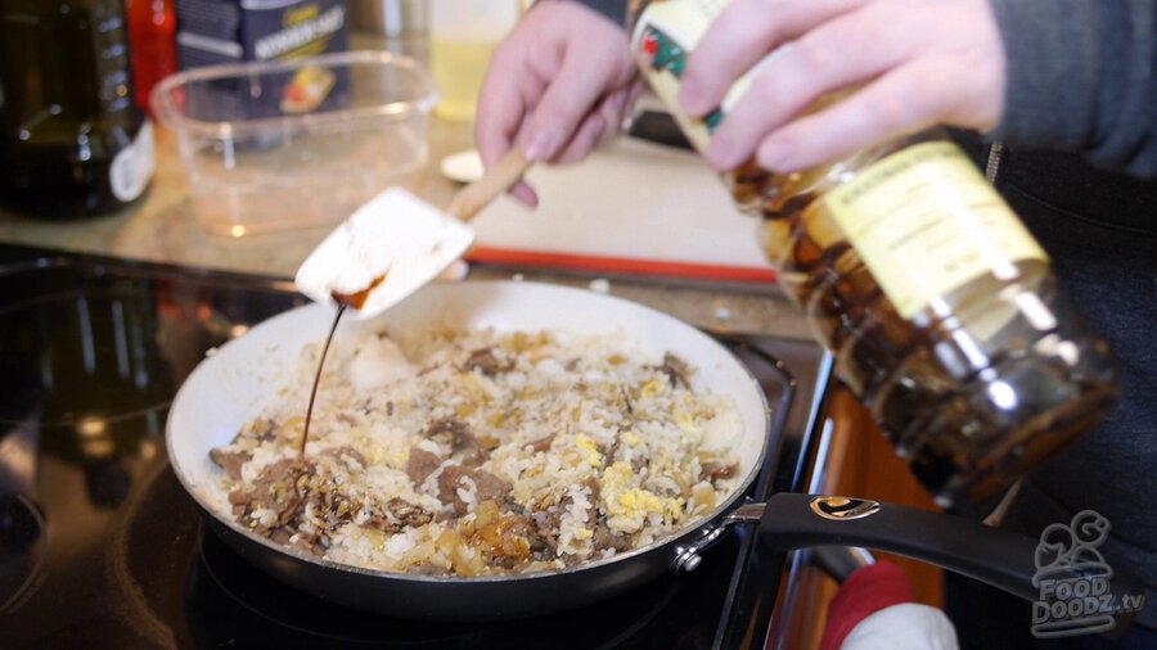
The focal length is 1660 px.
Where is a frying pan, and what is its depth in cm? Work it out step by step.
Position in the image: (579, 583)
Edge pixels: (174, 410), (1029, 538)
Span in pixels = √((1029 − 174)² + (538 − 410)²) = 865 px
Real span ≈ 37.8 cm
Distance = focal length × real span ÷ span in pixels = 1660 × 37.8 ÷ 865 = 72.5 cm
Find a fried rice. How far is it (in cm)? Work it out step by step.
Position in the image: (480, 452)
Edge pixels: (217, 464), (742, 433)
Span in pixels = √((742 − 217)² + (464 − 433)²) = 526 px
Real span ≈ 25.4 cm
Distance = focal length × real span ÷ span in pixels = 1660 × 25.4 ÷ 526 = 80.2 cm
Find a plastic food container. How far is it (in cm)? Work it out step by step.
Position in the image: (296, 136)
Edge pixels: (183, 152), (427, 118)
Span in pixels = √((427 − 183)² + (152 − 118)²) = 246 px
Real span ≈ 17.5 cm
Distance = focal length × real span ÷ span in pixels = 1660 × 17.5 ÷ 246 = 118.1 cm
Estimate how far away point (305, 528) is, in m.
0.746
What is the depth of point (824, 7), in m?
0.609
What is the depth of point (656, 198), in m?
1.151
